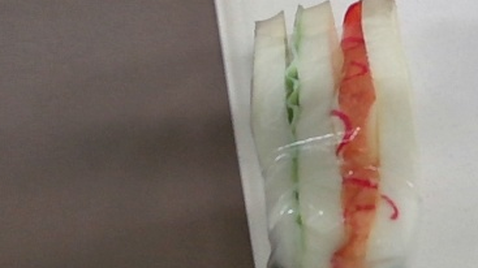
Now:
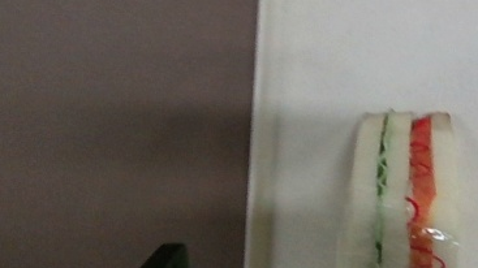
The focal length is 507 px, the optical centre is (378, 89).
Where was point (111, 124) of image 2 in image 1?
[84, 105]
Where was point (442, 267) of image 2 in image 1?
moved
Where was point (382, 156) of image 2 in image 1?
moved
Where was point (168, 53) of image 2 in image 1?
[126, 21]
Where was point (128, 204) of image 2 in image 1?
[119, 183]
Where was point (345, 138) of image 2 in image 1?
hidden
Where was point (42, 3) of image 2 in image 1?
out of view
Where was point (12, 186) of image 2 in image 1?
out of view
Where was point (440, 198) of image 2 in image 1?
moved
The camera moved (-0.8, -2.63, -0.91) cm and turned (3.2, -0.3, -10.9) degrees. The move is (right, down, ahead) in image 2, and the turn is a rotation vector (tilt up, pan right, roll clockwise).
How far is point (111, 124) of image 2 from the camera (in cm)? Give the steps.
Match in image 1: (84, 105)
Lens distortion: small
With the camera's turn undone = (84, 105) rotated by (-3.2, 0.3, 10.9) degrees = (87, 78)
Disparity in y = 78 - 124 = -46 px
Pixels from centre = 78 - 89 = -11 px
Depth = (focal length * move down - pixels from centre * move ahead) / disparity = (507 * (-2.63) - (-11) * (-0.91)) / (-46) = (-1333.41 - 10.01) / (-46) = -1343.42 / (-46) = 29.2 cm
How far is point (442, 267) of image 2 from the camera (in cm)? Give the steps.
Match in image 1: it moved, so can't triangulate
Estimated depth: about 20.8 cm
